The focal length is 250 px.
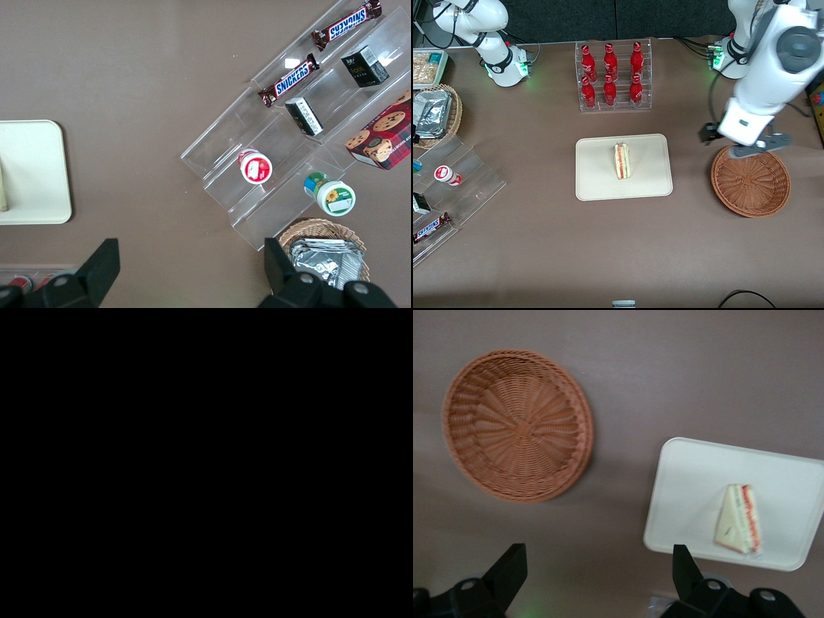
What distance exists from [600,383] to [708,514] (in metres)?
0.369

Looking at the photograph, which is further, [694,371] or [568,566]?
[568,566]

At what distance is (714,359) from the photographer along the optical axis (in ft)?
1.604

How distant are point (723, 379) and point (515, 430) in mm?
436

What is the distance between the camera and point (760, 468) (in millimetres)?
535

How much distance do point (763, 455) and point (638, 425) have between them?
0.899 ft

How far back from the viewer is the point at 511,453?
20.74 inches

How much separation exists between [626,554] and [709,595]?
516 mm

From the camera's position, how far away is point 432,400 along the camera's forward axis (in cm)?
51.8

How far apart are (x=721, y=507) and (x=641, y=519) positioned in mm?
181

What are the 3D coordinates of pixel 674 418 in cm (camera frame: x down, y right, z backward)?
(-10.2, 11.3, -51.5)

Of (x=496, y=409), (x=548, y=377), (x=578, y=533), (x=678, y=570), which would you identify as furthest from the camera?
(x=578, y=533)

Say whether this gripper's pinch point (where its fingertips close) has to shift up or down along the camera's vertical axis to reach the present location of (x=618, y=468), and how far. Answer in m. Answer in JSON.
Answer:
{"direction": "up", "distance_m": 0.051}

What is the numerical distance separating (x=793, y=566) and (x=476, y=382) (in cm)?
80.0

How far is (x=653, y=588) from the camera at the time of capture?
607mm

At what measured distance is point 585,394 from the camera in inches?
20.00

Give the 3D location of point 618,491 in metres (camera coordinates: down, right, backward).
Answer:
(0.053, -0.005, -0.553)

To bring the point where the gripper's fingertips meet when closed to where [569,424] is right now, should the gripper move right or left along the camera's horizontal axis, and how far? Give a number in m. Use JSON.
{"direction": "left", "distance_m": 0.090}

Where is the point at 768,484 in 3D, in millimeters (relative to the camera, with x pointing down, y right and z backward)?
(37, 325, -543)

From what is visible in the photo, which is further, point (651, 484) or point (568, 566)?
point (568, 566)

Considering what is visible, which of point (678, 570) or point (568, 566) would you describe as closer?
point (678, 570)

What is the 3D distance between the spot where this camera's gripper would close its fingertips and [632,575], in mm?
486

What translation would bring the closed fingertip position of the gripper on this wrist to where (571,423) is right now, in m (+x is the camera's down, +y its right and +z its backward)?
(-0.142, -0.086, -0.344)

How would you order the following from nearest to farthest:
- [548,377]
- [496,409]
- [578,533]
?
1. [548,377]
2. [496,409]
3. [578,533]

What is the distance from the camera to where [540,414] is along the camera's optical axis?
503 millimetres

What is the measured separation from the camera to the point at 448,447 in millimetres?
485

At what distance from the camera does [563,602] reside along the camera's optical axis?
2.036 feet
